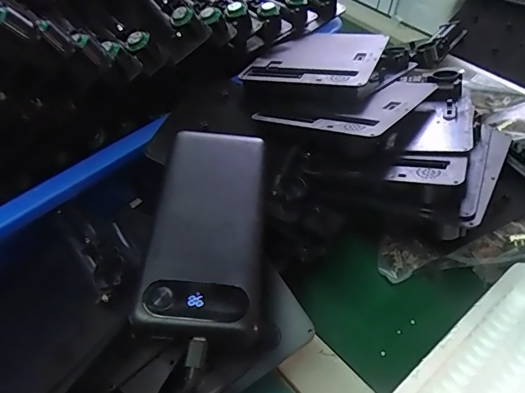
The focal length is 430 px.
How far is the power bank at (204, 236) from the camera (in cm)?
28.2
